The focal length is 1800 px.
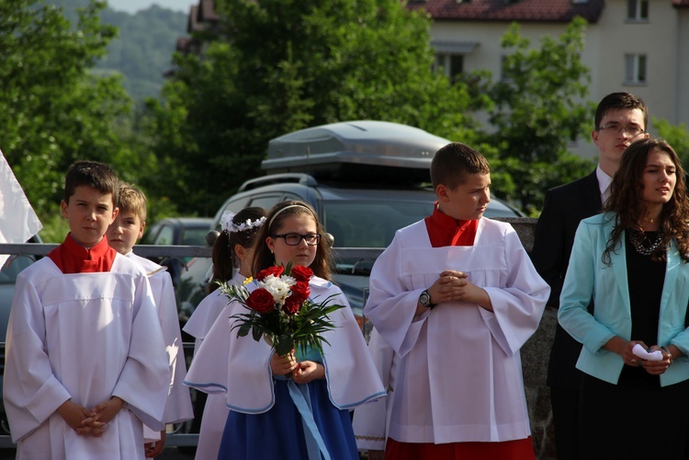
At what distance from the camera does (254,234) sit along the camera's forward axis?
32.3ft

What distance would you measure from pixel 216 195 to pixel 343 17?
16.5 ft

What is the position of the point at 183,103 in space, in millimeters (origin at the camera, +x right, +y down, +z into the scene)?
(-3854, -3020, 42976)

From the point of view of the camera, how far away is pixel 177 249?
10.8 meters

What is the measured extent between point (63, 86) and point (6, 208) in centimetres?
3375

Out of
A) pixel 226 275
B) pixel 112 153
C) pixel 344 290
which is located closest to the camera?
pixel 226 275

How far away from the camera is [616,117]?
9243 mm

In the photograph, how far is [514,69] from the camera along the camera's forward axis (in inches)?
2237

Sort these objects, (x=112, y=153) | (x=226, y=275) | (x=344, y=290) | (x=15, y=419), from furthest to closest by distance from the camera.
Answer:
1. (x=112, y=153)
2. (x=344, y=290)
3. (x=226, y=275)
4. (x=15, y=419)

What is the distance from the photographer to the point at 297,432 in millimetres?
8104

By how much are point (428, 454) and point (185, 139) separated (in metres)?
31.6

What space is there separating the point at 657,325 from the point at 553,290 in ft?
4.62

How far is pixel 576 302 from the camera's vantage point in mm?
8296

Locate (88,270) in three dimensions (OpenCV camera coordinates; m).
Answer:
(-1.18, 0.18, 8.30)

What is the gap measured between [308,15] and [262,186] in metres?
21.8

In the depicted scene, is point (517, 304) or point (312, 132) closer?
point (517, 304)

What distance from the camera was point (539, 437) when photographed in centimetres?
1130

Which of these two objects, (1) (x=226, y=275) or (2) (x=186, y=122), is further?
(2) (x=186, y=122)

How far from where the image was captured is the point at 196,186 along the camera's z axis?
38.8 meters

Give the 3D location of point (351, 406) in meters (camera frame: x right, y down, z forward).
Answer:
(0.03, 0.80, 8.20)

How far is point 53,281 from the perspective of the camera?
322 inches

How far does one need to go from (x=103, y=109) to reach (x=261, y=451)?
131ft

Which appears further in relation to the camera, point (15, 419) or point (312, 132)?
point (312, 132)
